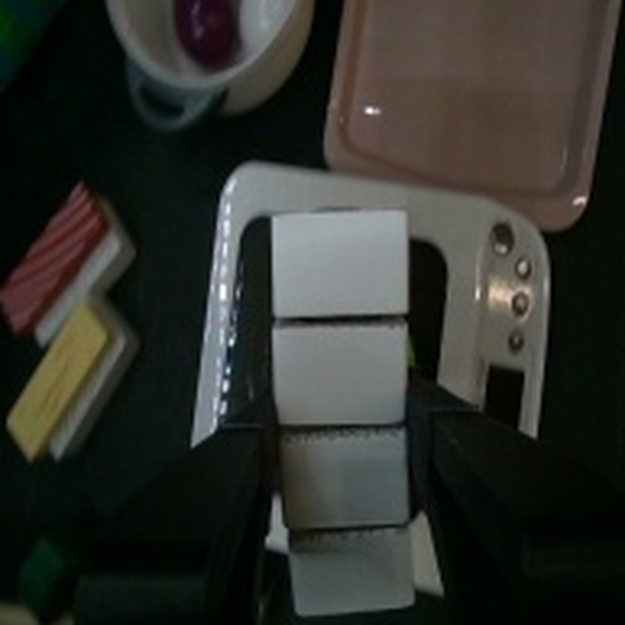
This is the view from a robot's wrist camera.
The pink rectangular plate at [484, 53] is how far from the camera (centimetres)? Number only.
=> 31.7
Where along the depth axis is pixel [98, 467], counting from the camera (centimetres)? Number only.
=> 34.2
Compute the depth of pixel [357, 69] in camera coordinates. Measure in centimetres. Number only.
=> 32.8
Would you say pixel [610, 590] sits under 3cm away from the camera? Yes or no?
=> No.
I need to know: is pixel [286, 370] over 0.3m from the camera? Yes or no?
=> No.
